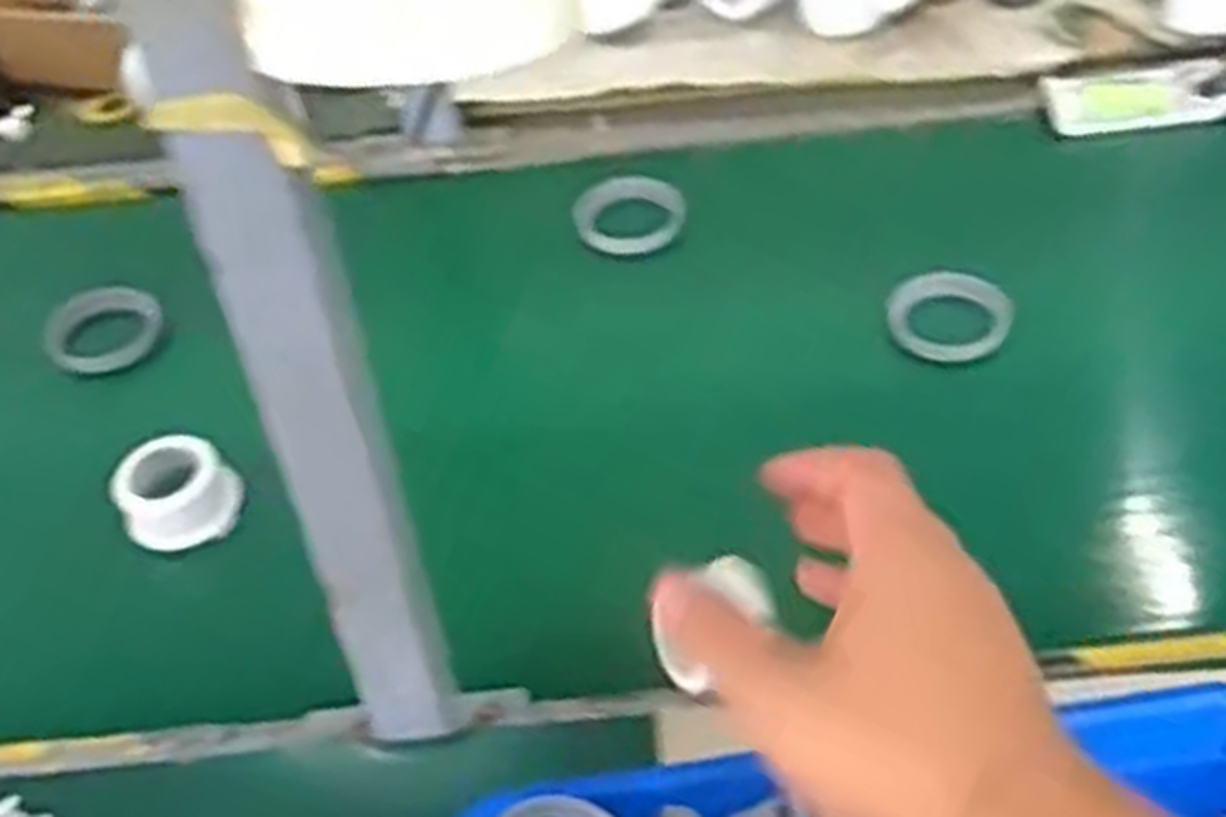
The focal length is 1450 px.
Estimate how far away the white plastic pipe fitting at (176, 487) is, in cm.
69.0
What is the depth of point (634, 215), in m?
0.828
